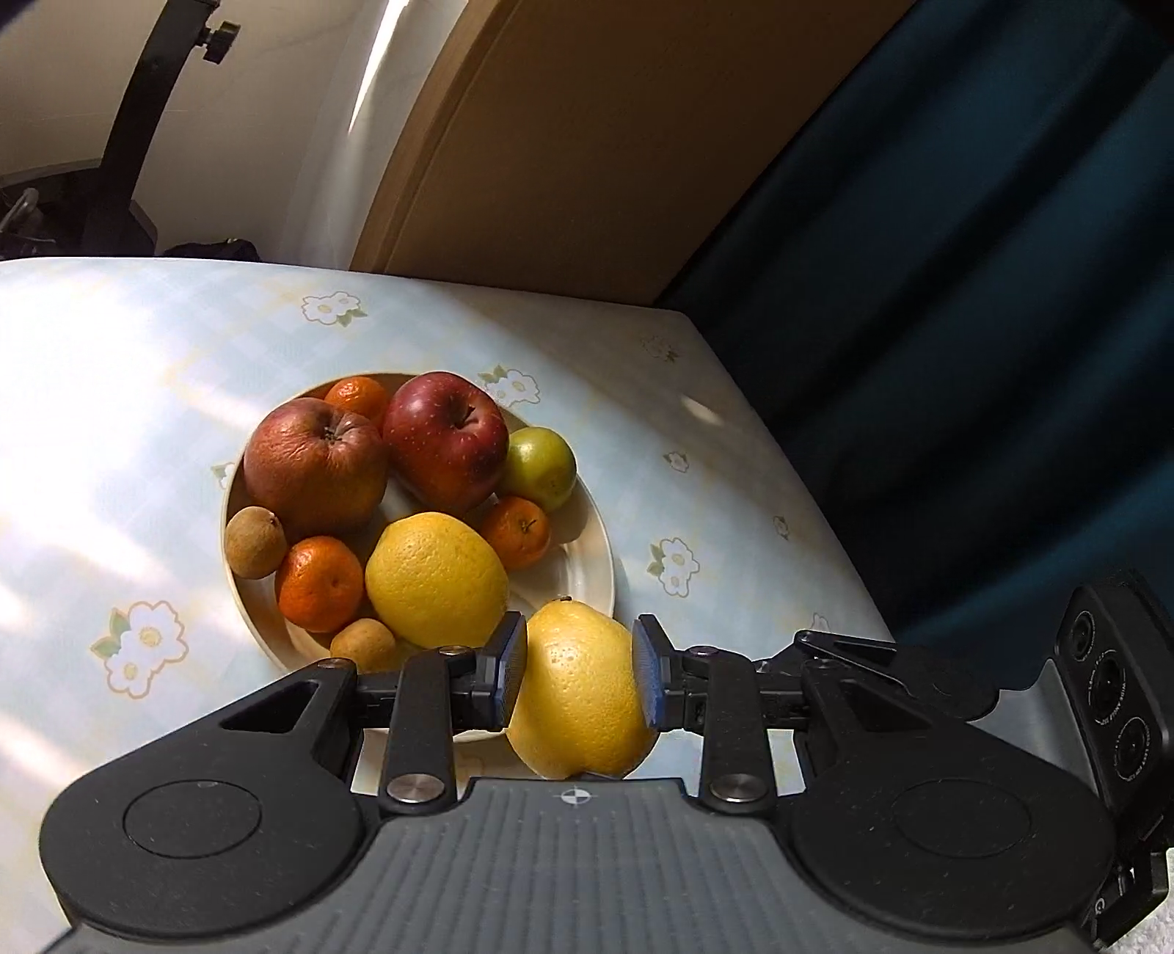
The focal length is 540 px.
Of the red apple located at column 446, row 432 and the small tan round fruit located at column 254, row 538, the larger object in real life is the red apple.
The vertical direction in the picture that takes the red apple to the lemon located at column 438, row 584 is down.
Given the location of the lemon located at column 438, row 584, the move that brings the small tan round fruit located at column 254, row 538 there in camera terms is 6.5cm to the right, 1.8cm down and 2.5cm forward.
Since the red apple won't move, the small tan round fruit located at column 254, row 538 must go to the right in the image to meet it.
